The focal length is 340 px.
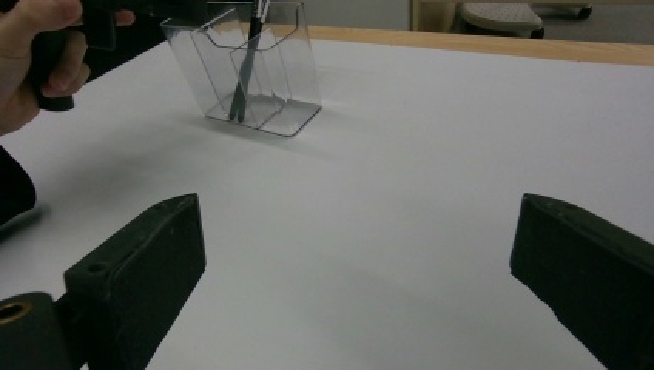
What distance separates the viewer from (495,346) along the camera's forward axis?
16.4cm

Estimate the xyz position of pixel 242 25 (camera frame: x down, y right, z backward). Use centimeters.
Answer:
(-15.7, -8.2, -33.0)

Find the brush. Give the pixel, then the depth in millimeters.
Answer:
(247, 62), 274 millimeters

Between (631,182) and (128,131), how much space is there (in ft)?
1.50

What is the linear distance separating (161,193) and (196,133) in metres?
0.09

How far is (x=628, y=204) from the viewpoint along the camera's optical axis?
8.24 inches

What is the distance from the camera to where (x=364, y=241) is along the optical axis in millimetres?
221

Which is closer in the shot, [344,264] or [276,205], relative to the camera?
[344,264]

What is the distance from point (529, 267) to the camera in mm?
88

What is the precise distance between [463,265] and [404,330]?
54mm

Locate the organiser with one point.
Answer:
(286, 70)

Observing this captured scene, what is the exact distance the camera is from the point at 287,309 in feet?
0.64

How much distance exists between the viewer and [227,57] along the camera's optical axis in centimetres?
28.3

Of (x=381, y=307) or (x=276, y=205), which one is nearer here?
(x=381, y=307)

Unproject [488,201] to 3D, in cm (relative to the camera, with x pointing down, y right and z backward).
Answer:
(1.1, 11.0, -22.8)

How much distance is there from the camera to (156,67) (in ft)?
1.66

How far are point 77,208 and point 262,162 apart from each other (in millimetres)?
168

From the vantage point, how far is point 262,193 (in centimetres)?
27.0
